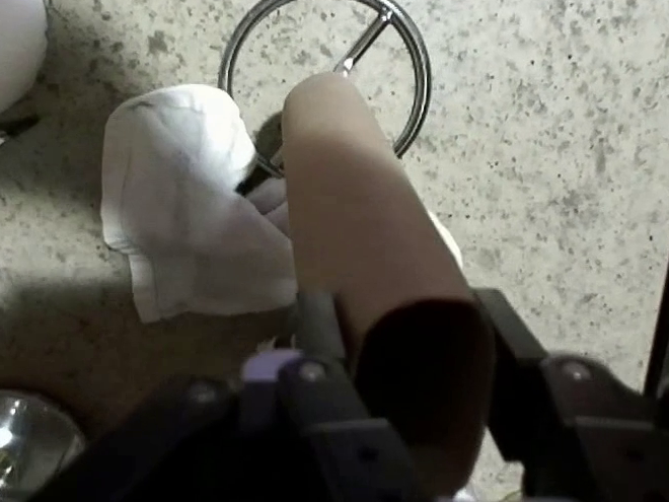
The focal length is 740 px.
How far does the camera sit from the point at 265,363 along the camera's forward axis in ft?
0.452

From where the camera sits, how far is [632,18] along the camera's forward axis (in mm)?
471

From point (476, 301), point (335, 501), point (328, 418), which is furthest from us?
point (476, 301)

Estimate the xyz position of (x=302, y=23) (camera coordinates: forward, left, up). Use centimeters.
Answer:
(46.2, 2.0, 14.1)

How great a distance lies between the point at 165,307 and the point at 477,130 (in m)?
0.242

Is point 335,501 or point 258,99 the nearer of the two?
point 335,501

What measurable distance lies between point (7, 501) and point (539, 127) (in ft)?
1.575

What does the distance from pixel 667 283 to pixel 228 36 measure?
0.341 m

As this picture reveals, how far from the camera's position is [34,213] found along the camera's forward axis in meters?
0.498

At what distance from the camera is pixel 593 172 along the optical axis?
50.7cm

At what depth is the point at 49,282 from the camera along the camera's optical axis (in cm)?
51.6

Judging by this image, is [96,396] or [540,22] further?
[96,396]

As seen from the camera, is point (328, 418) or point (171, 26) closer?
point (328, 418)

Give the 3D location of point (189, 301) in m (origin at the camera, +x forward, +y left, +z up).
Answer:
(0.504, 0.100, -0.035)

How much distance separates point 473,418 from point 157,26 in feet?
1.233

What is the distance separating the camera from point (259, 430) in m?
0.119

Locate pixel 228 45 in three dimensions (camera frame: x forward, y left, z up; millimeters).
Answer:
(463, 67, 129)

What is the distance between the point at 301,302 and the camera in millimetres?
159

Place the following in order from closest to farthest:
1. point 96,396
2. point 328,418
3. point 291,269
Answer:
point 328,418 → point 291,269 → point 96,396

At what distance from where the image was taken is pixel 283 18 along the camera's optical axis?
1.509 ft

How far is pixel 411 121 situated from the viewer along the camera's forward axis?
1.592ft

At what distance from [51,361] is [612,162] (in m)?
0.417

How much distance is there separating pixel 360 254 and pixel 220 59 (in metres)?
0.332
